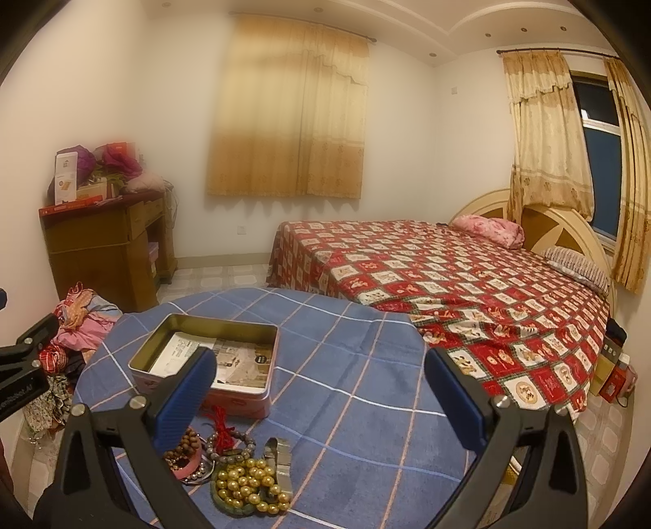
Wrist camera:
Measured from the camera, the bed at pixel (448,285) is sixty-nine centimetres away.
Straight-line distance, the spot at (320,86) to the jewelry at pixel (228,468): two hundred sixty-three centimetres.
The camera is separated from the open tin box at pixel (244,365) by thirty-five centimetres.
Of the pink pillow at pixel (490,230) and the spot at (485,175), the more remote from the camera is the spot at (485,175).
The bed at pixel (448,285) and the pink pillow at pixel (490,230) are one hundred thirty-seven centimetres apart.
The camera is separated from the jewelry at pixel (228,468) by eighteen centimetres.
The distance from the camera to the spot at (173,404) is seven centimetres.
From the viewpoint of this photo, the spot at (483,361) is thirty-seven centimetres away.
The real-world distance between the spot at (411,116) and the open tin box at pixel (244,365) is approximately three hundred nine centimetres.
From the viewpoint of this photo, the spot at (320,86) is one hundred eighty-seven centimetres away.
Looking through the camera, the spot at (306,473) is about twenty centimetres away.
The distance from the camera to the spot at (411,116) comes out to two hundred thirty-four centimetres.
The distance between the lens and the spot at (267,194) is two hundred fifteen centimetres.
